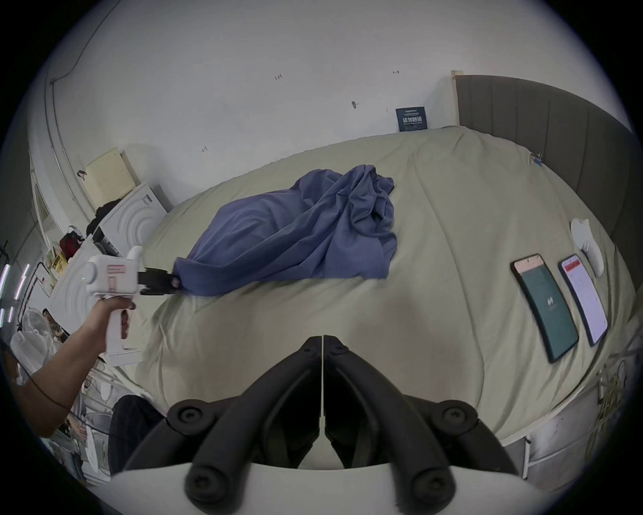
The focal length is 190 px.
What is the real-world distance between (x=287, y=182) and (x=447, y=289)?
1.888 feet

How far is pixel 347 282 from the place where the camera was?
10.60 inches

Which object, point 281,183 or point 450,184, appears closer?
point 450,184

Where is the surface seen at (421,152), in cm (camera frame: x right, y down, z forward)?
(31.8, -33.5, 49.5)

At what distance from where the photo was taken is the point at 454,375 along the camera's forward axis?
0.467 ft

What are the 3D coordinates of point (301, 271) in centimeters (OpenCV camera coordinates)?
(-3.1, 2.1, 29.0)

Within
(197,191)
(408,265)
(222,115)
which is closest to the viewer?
(408,265)

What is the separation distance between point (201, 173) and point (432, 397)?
1.57 m

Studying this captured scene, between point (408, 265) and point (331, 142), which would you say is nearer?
point (408, 265)

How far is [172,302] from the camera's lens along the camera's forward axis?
362mm

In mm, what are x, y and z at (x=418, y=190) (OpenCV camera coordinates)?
(210, -145, 364)

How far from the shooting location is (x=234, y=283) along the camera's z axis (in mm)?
318

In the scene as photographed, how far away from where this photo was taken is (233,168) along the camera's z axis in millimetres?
1091

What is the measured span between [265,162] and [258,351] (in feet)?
3.72

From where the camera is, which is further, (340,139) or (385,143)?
(340,139)

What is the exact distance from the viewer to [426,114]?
76.9 centimetres

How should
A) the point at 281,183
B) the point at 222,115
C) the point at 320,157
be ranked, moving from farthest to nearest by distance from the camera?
the point at 222,115 > the point at 320,157 > the point at 281,183

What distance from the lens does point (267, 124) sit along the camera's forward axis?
35.12 inches

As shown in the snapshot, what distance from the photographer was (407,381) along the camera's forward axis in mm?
159

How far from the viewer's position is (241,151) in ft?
3.31

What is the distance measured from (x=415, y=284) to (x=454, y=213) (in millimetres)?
176

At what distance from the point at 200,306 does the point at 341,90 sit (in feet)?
3.68

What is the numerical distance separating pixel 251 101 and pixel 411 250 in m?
1.15
